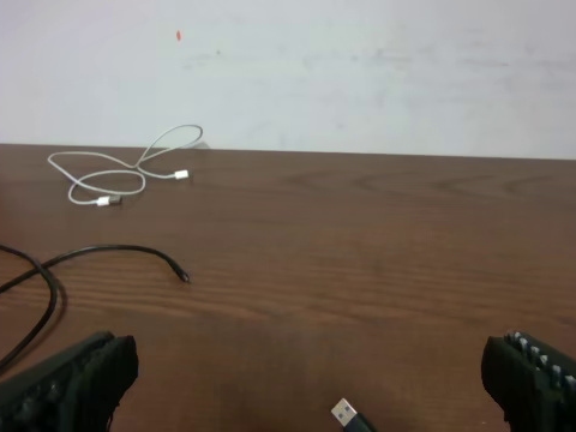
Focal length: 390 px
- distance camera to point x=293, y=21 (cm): 52
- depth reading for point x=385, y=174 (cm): 54
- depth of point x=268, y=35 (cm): 53
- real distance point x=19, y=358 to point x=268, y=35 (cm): 45
